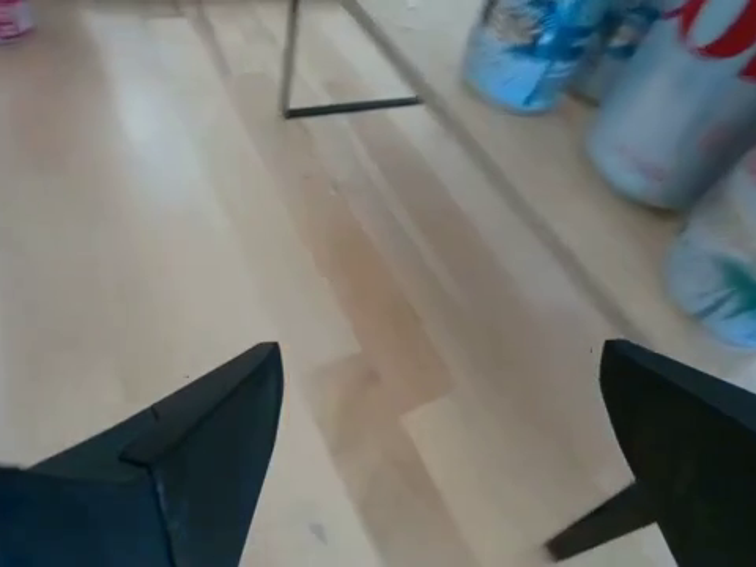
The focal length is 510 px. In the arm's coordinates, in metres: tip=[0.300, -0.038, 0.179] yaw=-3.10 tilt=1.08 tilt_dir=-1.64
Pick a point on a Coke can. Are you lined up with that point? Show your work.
Coke can: at (734, 54)
Where the gripper would land if lowered straight down: below the image
Gap right in the image ≈ 0.112 m
Gap up in the image ≈ 0.131 m
Image right, in the arm's axes = (cos(yaw), sin(yaw)) = (cos(-3.10), sin(-3.10)) = (-0.999, -0.042)
Image up, in the arm's axes = (-sin(yaw), cos(yaw)) = (0.042, -0.999)
Move = gap right × image right + gap up × image up = 0.112 × (-0.999, -0.042) + 0.131 × (0.042, -0.999) = (-0.106, -0.136) m
Goal = tip + move = (0.300, -0.038) + (-0.106, -0.136) = (0.194, -0.174) m
Length of the move = √((-0.106)² + (-0.136)²) = 0.172 m
Lined up (within 0.02 m)? 0.172 ≥ 0.02, so no
